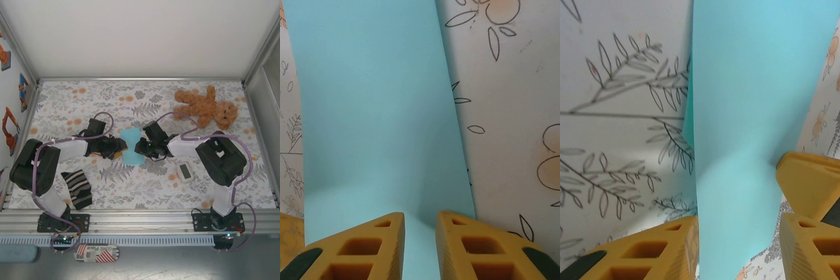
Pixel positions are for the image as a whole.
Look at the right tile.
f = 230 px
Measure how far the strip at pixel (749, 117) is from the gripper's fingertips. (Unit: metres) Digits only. 0.051
